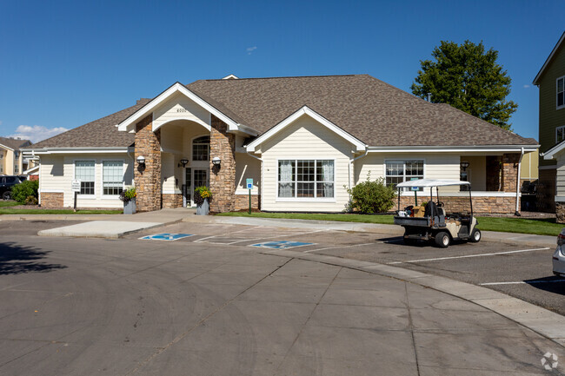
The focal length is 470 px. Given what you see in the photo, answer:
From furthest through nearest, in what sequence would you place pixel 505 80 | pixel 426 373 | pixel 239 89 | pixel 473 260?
pixel 505 80, pixel 239 89, pixel 473 260, pixel 426 373

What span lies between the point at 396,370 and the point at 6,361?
4.20 meters

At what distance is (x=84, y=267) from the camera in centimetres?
1067

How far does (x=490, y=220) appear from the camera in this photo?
67.1 ft

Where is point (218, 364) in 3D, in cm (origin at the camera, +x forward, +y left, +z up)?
(508, 69, -191)

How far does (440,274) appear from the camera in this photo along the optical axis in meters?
10.2

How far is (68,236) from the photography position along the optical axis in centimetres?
1694

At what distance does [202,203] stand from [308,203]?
5366 mm

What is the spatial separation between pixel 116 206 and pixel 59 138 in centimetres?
587

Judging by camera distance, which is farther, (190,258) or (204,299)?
(190,258)

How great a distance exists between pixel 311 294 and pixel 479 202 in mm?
18198

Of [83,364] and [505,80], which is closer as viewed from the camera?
[83,364]

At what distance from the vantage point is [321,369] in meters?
4.97

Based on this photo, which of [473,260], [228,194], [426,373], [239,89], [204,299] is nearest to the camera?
[426,373]

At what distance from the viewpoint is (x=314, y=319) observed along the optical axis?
6766 mm

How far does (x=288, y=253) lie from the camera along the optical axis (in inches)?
517

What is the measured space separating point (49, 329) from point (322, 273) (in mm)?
5683

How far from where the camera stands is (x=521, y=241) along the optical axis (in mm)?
14781

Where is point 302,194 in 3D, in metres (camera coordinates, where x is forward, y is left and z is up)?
(24.14, -1.01, -0.31)

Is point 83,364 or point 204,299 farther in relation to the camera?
point 204,299

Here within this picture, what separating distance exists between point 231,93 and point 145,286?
23587 mm

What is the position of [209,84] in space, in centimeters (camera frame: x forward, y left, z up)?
(3262, 511, 719)

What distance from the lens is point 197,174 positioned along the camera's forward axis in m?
27.2
